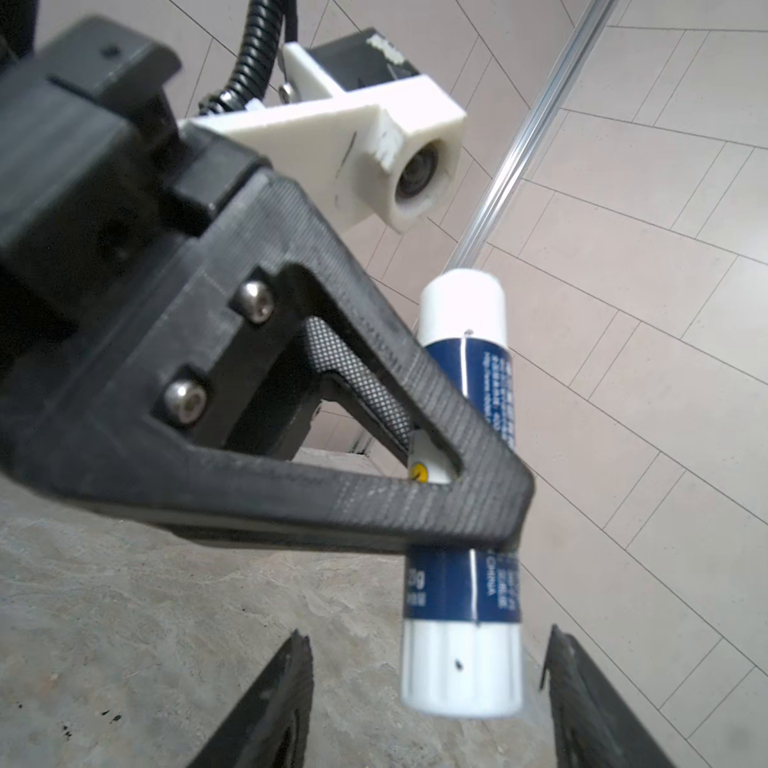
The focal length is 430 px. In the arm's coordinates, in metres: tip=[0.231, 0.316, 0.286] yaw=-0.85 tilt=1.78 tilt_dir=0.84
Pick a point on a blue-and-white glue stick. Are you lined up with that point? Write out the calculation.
Blue-and-white glue stick: pixel (464, 600)
Going straight down, the gripper lands at: (422, 661)
Error right in the image ≈ -0.004 m
Error up in the image ≈ -0.009 m (measured in the arm's xy plane; from this camera angle, the point appears above the landing spot)
Image right, in the arm's axes = (cos(yaw), sin(yaw)) = (cos(-0.85), sin(-0.85)) = (0.660, -0.751)
Image up, in the arm's axes = (-sin(yaw), cos(yaw)) = (0.751, 0.660)
Move = error right · image right + error up · image up = -0.004 · (0.660, -0.751) + (-0.009) · (0.751, 0.660) = (-0.009, -0.003) m
New position = tip + move = (0.231, 0.316) + (-0.009, -0.003) = (0.222, 0.313) m
Distance to move = √((-0.009)² + (-0.003)²) = 0.009 m
Lined up (within 0.02 m)? 0.009 < 0.02, so yes
